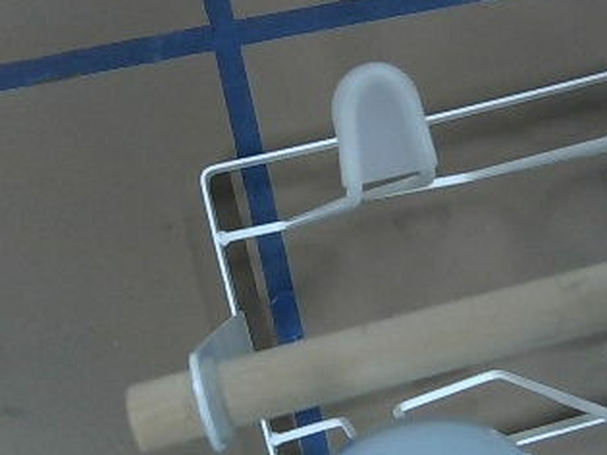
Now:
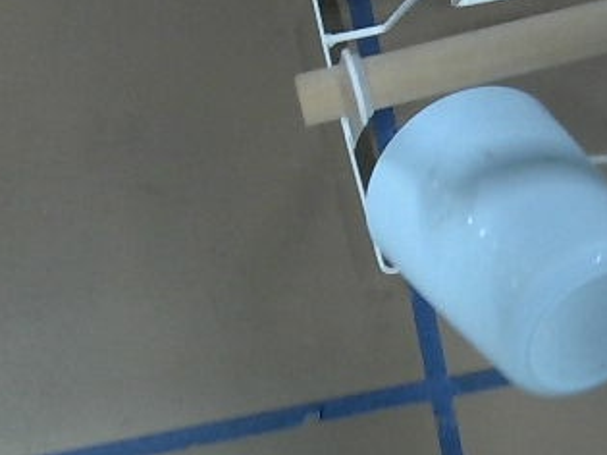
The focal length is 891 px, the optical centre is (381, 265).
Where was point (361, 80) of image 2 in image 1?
[211, 399]
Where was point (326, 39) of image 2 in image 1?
[219, 238]
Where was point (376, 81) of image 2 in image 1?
[232, 396]
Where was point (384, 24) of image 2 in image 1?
[287, 221]
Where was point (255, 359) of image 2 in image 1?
out of view
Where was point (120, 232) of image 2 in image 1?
out of view
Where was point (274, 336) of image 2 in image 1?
out of view
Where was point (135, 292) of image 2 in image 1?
out of view
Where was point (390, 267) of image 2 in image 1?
out of view
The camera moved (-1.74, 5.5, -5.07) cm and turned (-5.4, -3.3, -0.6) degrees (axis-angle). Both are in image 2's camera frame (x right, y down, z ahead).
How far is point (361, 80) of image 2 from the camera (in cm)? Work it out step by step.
In image 1: (211, 399)
Lens distortion: small
Corrected for the turn = (211, 399) rotated by (5.4, 3.3, 0.6) degrees = (264, 312)
Disparity in y = 312 − 80 = 232 px
Pixels from centre = 312 − 265 = 47 px
Depth = (focal length × move down − pixels from centre × move ahead) / disparity = (891 × 5.5 − 47 × (-5.07)) / 232 = (4900.5 − (-238.29)) / 232 = 5138.79 / 232 = 22.1 cm
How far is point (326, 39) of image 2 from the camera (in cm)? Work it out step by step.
In image 1: (219, 238)
Lens distortion: small
Corrected for the turn = (219, 238) rotated by (5.4, 3.3, 0.6) degrees = (271, 153)
Disparity in y = 153 − 39 = 114 px
Pixels from centre = 153 − 265 = -112 px
Depth = (focal length × move down − pixels from centre × move ahead) / disparity = (891 × 5.5 − (-112) × (-5.07)) / 114 = (4900.5 − 567.84) / 114 = 4332.66 / 114 = 38.0 cm
